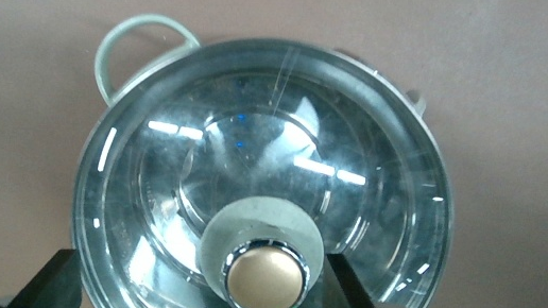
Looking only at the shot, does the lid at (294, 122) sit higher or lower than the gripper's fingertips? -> The lid at (294, 122) is higher in the shot.
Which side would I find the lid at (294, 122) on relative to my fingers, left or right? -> Right, no doubt.
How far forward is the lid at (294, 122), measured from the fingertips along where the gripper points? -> Roughly 18.2 centimeters ahead of the tips.
